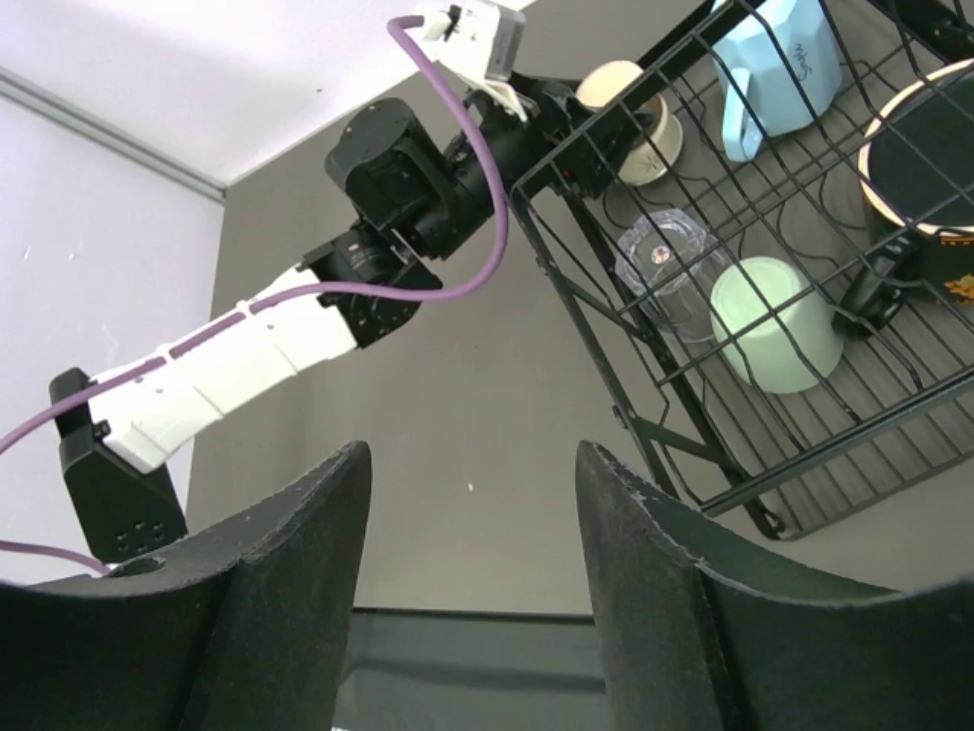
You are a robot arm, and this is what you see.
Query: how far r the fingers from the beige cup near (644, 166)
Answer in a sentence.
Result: Distance from the claw tips to the beige cup near (644, 166) is estimated at 449 mm.
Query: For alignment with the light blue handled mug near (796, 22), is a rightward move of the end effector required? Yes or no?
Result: Yes.
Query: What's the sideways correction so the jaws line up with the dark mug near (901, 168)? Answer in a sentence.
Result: Lining my fingers up with the dark mug near (901, 168) takes a sideways move of 234 mm right.
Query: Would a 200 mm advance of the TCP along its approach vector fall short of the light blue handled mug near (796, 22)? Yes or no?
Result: Yes.
